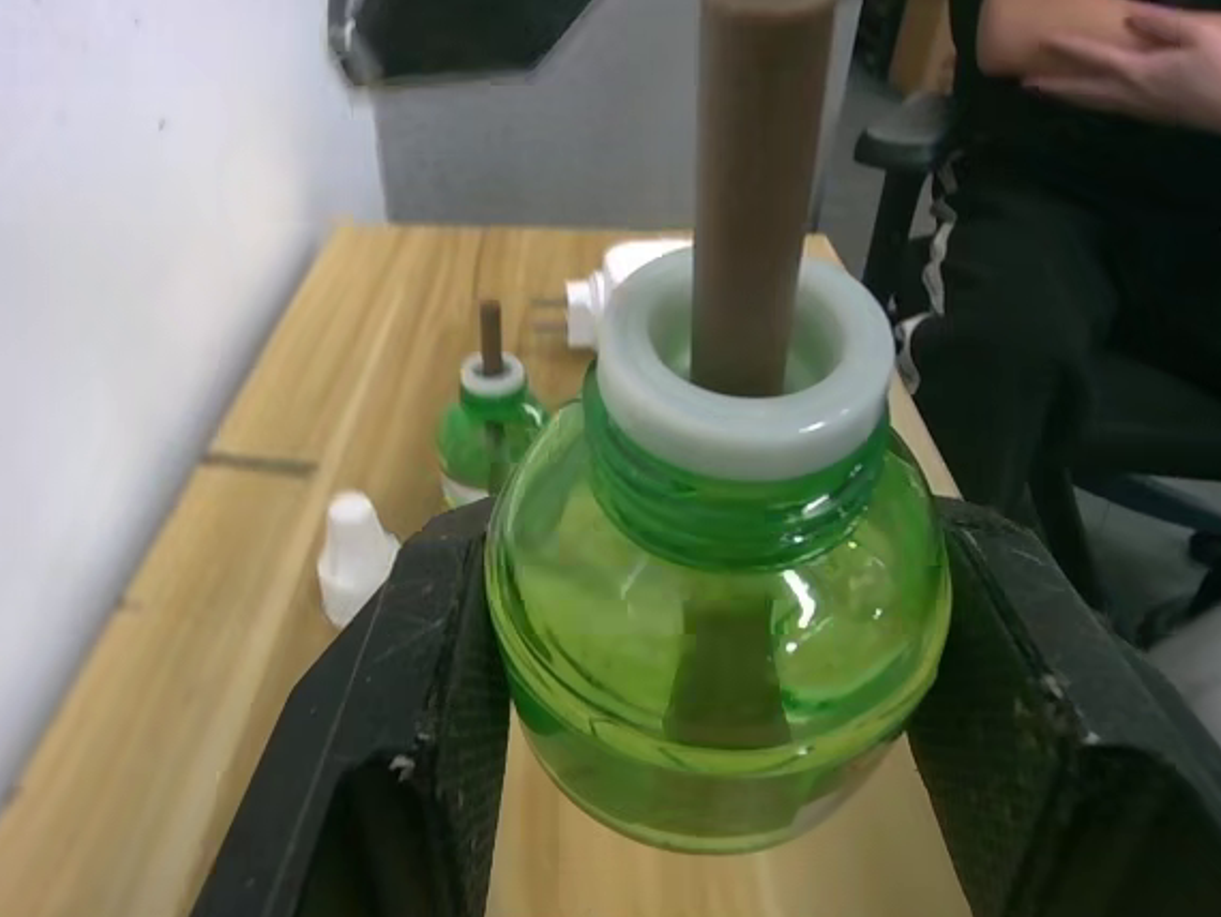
Would sliding the small white cap seen at (352, 547) rightward in the image start closing the horizontal gap to the green liquid bottle seen at (714, 613)? yes
Moving at the same steady speed straight from the camera, which could the gripper reach last, the green liquid bottle seen at (714, 613) or the small white cap seen at (352, 547)? the small white cap
If some code reports x(the small white cap seen at (352, 547)) < x(the green liquid bottle seen at (714, 613)) for this photo, which way across the image, left or right, does its x-axis run? right
